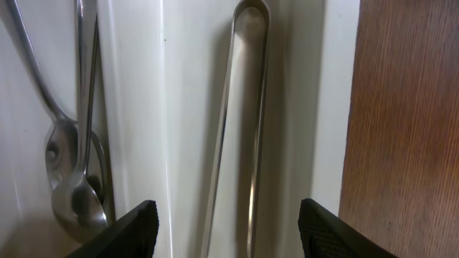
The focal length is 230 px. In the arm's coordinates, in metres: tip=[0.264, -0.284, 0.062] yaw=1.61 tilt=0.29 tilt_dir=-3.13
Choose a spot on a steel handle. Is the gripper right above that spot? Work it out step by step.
Steel handle: pixel (224, 117)
Where the gripper would land: (227, 160)
Offset right in the image: about -0.002 m
Offset up in the image: about 0.030 m
Image right, in the arm's axes = (cos(yaw), sin(yaw)) = (cos(1.61), sin(1.61)) = (-0.039, 0.999)
Image up, in the arm's axes = (-sin(yaw), cos(yaw)) = (-0.999, -0.039)
Move = offset right * image right + offset up * image up = -0.002 * (-0.039, 0.999) + 0.030 * (-0.999, -0.039) = (-0.030, -0.003) m
Target = tip + move = (0.264, -0.284) + (-0.030, -0.003) = (0.234, -0.287) m
Length of the move = sqrt((-0.030)^2 + (-0.003)^2) = 0.030 m
Lined up (within 0.02 m)? 0.030 >= 0.02, so no
